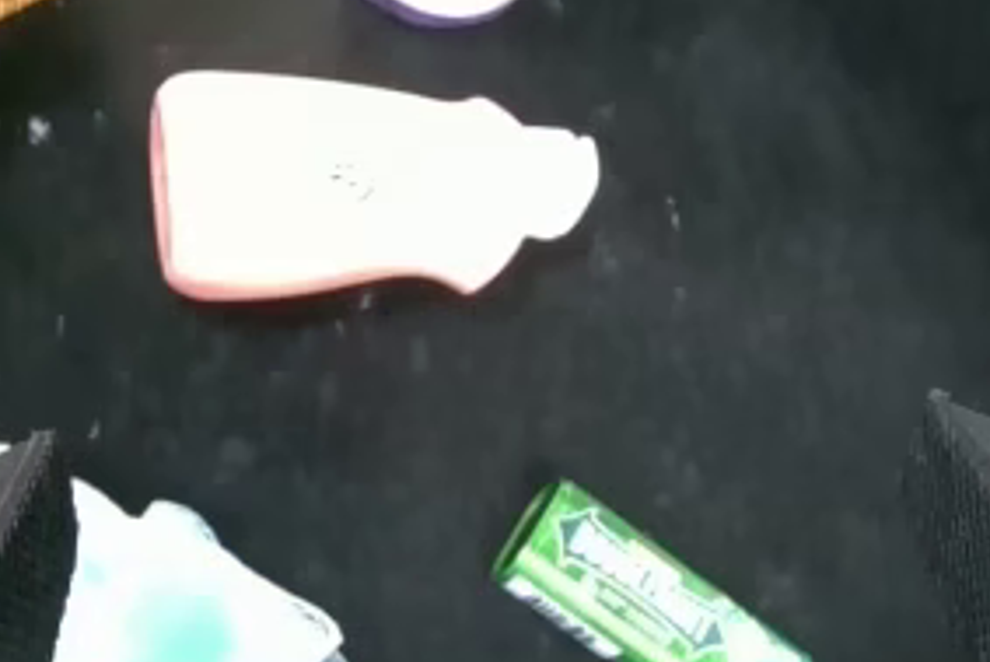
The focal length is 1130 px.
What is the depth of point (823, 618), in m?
0.307
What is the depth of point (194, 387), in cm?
27.2
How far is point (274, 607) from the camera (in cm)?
17.3
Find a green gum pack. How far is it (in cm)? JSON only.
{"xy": [596, 579], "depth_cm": 27.3}
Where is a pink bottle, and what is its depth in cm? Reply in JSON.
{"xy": [337, 183], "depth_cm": 26.8}
